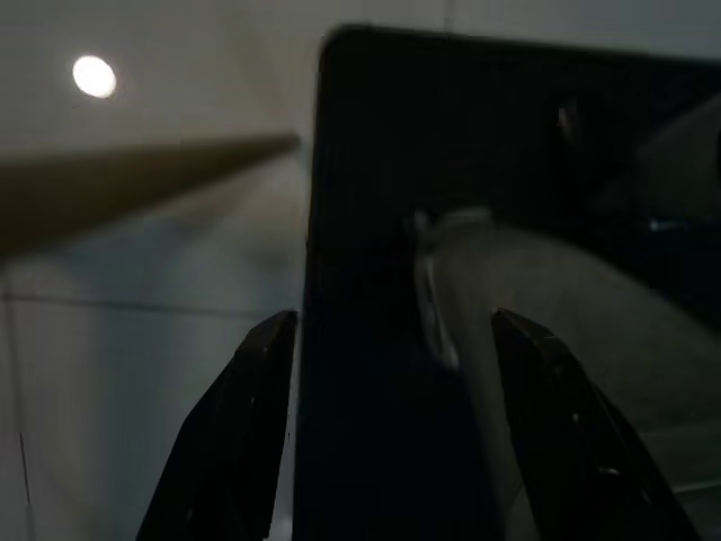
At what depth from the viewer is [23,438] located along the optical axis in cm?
73.2

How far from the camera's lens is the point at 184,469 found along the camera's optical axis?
0.214 ft

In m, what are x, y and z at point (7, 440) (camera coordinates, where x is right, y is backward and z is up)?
(-0.581, -0.733, -0.277)

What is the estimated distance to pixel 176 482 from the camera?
0.210ft

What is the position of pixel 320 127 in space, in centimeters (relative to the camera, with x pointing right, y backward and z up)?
(-5.1, -57.3, 18.2)

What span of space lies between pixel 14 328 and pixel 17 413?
0.148 metres

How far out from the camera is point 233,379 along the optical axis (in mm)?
78

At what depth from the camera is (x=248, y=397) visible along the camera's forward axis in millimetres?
75

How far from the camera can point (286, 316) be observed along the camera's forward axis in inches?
3.98

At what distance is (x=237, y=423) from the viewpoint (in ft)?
0.232

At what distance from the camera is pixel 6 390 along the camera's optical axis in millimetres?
717

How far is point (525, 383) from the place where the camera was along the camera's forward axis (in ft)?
0.299

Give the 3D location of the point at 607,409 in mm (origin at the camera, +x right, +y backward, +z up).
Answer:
(41, -74, -23)
